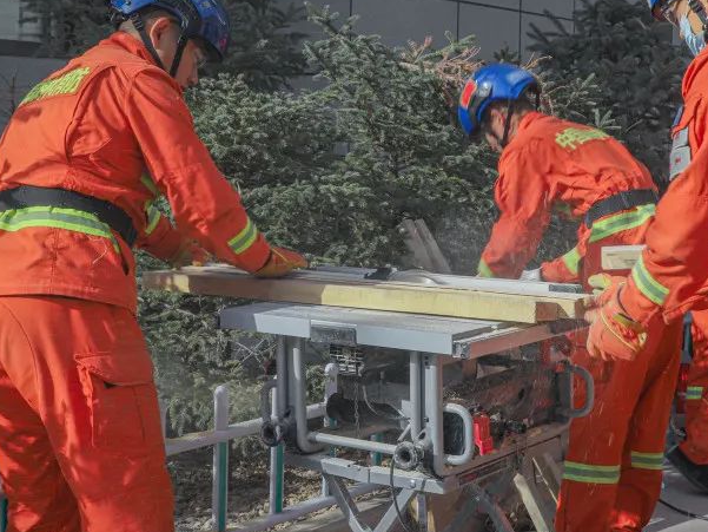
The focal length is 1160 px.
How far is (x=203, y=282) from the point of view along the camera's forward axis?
4.01 m

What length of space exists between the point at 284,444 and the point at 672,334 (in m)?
1.79

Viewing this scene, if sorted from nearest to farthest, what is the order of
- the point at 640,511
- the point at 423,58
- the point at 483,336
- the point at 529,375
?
the point at 483,336 < the point at 529,375 < the point at 640,511 < the point at 423,58

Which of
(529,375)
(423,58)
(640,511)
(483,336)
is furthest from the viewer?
(423,58)

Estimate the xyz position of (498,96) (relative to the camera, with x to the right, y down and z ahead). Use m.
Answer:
(0.64, -0.75, 5.08)

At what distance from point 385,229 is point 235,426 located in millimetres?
1621

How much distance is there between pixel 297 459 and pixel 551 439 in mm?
836

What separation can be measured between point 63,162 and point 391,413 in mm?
1262

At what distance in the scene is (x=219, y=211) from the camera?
3548mm

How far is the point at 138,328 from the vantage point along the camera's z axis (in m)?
3.52

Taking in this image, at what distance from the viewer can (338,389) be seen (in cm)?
380

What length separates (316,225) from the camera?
5.59 meters

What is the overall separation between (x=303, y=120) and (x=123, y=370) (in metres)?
2.53

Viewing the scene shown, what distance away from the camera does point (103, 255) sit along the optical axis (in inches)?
135

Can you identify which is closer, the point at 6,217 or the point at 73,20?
the point at 6,217

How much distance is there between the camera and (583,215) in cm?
498

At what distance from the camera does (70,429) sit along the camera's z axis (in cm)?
332

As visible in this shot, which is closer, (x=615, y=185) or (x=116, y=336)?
(x=116, y=336)

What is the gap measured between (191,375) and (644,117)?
4185 millimetres

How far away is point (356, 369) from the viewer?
3525 mm

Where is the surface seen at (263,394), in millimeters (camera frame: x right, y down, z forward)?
(-299, 427, 3926)

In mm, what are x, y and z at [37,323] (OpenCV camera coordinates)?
(-882, 160, 3345)

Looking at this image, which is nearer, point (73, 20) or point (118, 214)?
point (118, 214)
